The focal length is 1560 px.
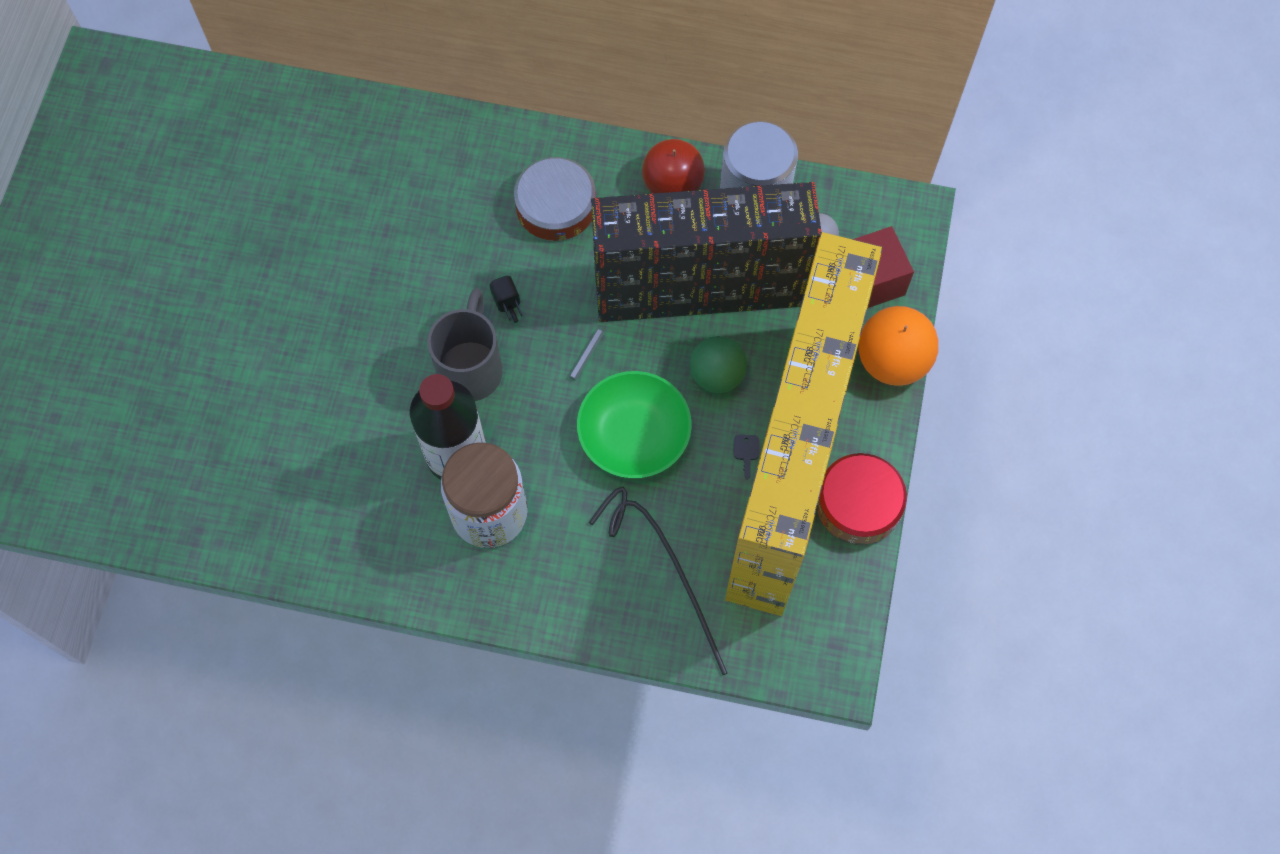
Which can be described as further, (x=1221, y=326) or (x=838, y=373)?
(x=1221, y=326)

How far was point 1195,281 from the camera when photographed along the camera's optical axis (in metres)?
2.333

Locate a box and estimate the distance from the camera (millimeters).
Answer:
(704, 250), 1475 millimeters

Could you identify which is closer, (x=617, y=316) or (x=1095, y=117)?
(x=617, y=316)

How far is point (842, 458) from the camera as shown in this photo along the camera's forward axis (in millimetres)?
1521

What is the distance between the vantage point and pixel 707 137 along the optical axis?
2.132 meters

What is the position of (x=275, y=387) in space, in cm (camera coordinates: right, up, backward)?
(-36.8, 4.0, -158.0)

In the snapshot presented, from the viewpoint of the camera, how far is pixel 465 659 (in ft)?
6.977

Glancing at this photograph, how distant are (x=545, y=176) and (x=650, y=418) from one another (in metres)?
0.282

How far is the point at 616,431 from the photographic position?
5.120 feet

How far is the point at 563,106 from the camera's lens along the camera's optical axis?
213.5 cm

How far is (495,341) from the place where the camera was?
1.514 m

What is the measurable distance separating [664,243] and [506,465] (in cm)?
25.4

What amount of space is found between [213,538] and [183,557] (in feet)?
0.109

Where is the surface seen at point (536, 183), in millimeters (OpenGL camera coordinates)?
(-108, 253, -1625)

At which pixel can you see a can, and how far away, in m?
(861, 498), 1.504 m

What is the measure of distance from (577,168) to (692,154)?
121mm

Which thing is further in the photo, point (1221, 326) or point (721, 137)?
point (1221, 326)

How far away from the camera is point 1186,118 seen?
7.980 feet
